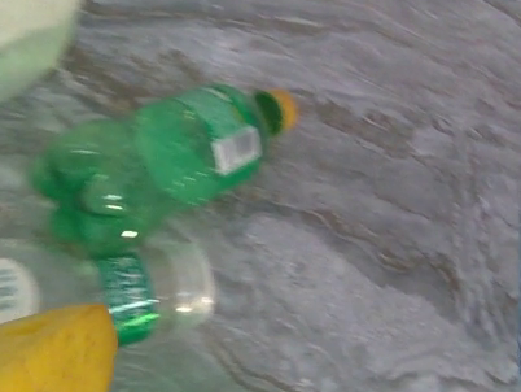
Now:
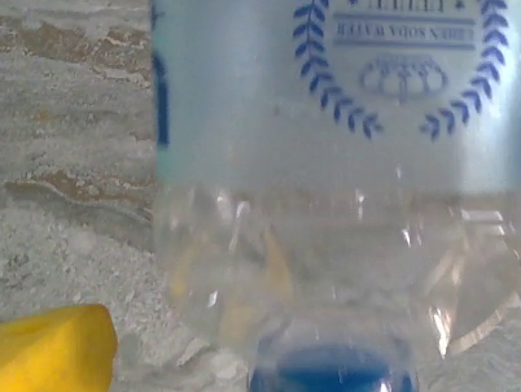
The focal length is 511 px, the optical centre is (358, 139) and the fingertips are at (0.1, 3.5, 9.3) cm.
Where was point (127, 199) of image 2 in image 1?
[368, 241]
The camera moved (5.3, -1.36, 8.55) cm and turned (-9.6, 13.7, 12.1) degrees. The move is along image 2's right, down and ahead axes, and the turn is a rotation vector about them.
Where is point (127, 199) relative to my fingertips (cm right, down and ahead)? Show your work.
Match in image 1: (368, 241)
Lens distortion: small
Without the rotation = (368, 241) rotated by (9.6, -13.7, -12.1) degrees = (258, 164)
Disparity in x = 258 - 127 = 131 px
Pixels from centre = 258 - 358 = -100 px
Depth = (focal length * move right - pixels from centre * move ahead) / disparity = (511 * 5.3 - (-100) * 8.55) / 131 = (2708.3 - (-855)) / 131 = 3563.3 / 131 = 27.2 cm
Right of the camera = (x - centre x) * depth / focal length = (127 - 358) * 27.2 / 511 = -12.3 cm
Down from the camera = (y - centre y) * depth / focal length = (199 - 139) * 27.2 / 511 = 3.2 cm
From the fingertips = (right, down, depth) - fingertips = (-12.3, 3.2, 27.2) - (0.1, 3.5, 9.3) = (-12.4, -0.3, 17.9) cm
Between the fingers? no
